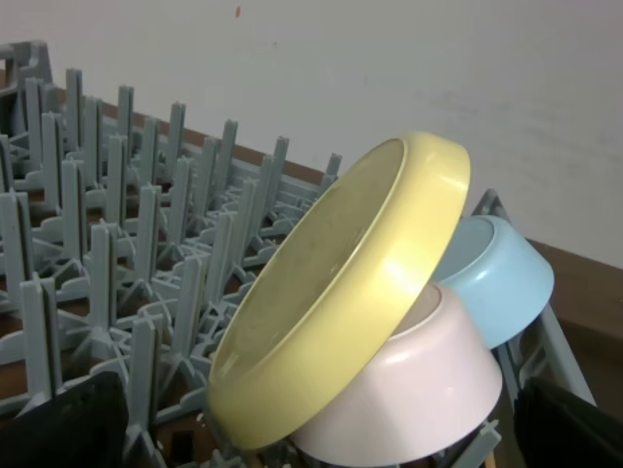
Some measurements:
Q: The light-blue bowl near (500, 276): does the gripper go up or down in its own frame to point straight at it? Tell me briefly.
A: It's down in the gripper's frame.
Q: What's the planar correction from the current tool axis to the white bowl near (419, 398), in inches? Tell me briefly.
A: Go 1.7 in right and 2.8 in down.
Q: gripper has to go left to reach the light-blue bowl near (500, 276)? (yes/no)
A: no
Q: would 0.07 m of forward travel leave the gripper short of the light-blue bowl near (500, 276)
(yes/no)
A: yes
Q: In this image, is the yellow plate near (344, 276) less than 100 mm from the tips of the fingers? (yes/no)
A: yes
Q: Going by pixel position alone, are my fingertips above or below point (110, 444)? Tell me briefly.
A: The fingertips appear above point (110, 444) in the picture.
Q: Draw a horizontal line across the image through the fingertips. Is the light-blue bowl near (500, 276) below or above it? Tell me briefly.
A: The light-blue bowl near (500, 276) appears above the fingertips in the image.
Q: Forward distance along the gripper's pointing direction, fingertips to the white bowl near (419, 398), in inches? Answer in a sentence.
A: The approach-axis offset between the TCP and the white bowl near (419, 398) is 2.7 in.
